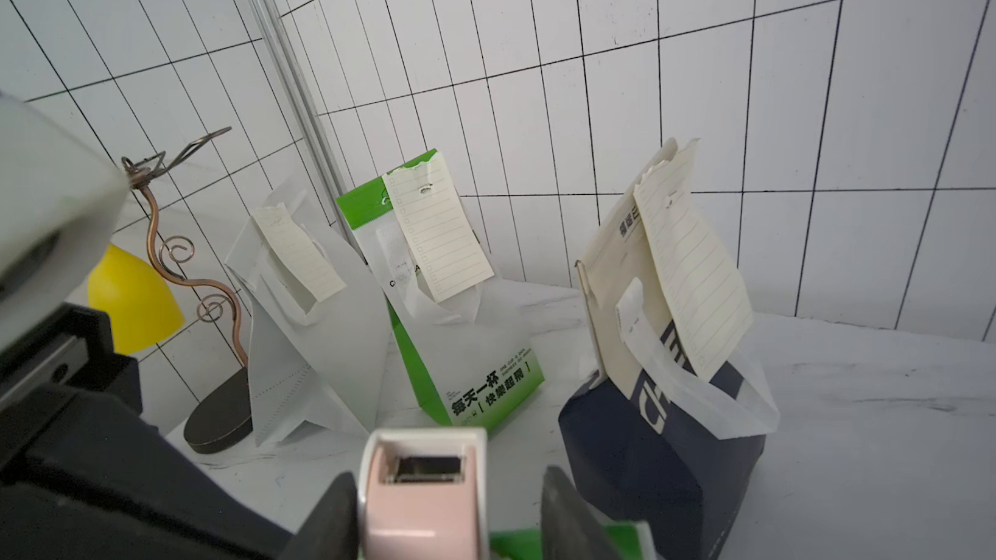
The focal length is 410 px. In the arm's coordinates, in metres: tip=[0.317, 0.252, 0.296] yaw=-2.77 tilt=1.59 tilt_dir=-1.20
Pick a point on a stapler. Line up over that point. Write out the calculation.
Stapler: pixel (421, 526)
Going straight down, the gripper lands at: (448, 492)
Gap right in the image ~ -0.005 m
Gap up in the image ~ -0.010 m
Image right, in the arm's axes = (cos(yaw), sin(yaw)) = (cos(-2.77), sin(-2.77)) = (-0.932, -0.363)
Image up, in the arm's axes = (-sin(yaw), cos(yaw)) = (0.363, -0.932)
Move = gap right * image right + gap up * image up = -0.005 * (-0.932, -0.363) + (-0.010) * (0.363, -0.932) = (0.001, 0.011) m
Target = tip + move = (0.317, 0.252) + (0.001, 0.011) = (0.318, 0.263) m
Length of the move = sqrt(0.001**2 + 0.011**2) = 0.011 m
Lined up already (within 0.02 m)? 0.011 < 0.02, so yes
